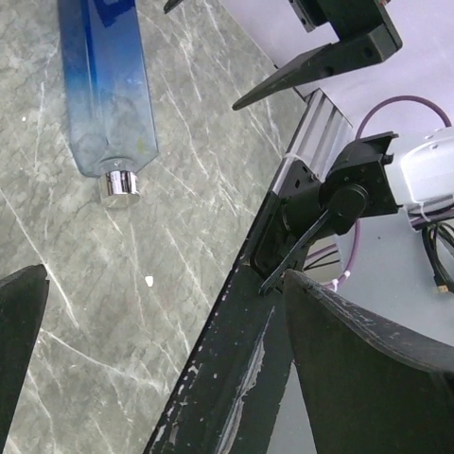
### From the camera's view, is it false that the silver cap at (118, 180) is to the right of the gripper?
Yes.

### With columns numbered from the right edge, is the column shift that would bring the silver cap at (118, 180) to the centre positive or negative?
Negative.

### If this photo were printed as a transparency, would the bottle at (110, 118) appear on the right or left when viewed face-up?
Left.

